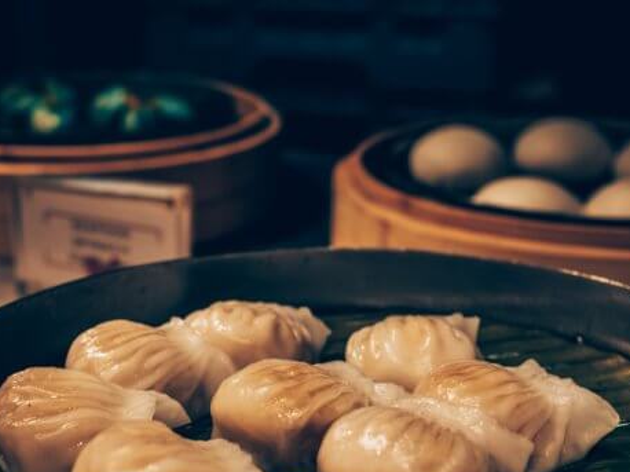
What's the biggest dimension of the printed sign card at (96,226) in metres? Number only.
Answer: 0.112
